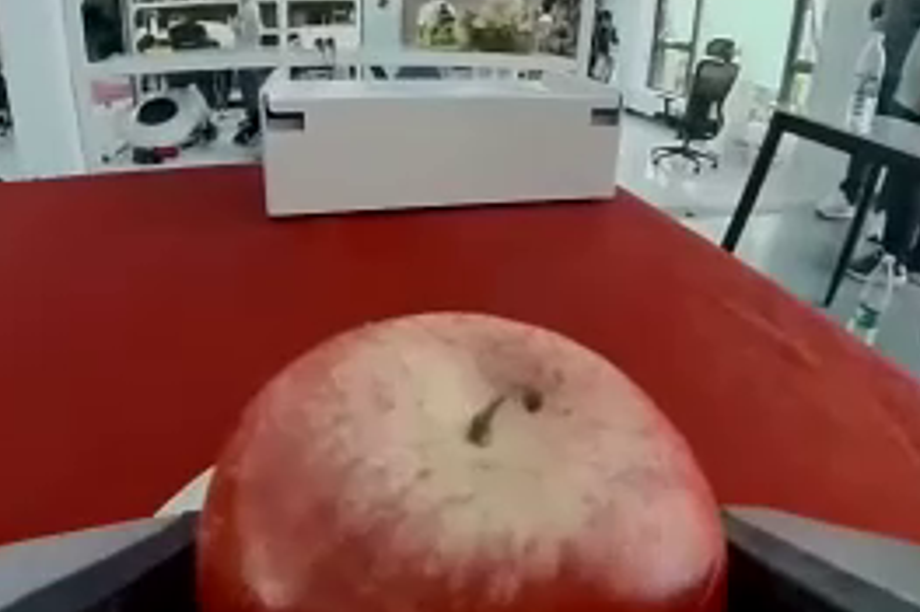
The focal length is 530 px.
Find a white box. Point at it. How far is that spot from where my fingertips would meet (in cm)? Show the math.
Where the fingertips would meet: pixel (502, 500), depth ≈ 11.0 cm
White box: pixel (341, 145), depth ≈ 32.3 cm
Ahead = object depth - fingertip depth = 32.3 - 11.0 = 21.3 cm
Right of the fingertips ≈ -8.6 cm
Down from the fingertips ≈ -12.5 cm
Distance = √(ahead² + right² + down²) = √(21.3² + (-8.6)² + (-12.5)²) = 26.2 cm
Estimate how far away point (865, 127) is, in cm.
102.5
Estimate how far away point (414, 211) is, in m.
0.356
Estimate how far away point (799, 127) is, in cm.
114.9
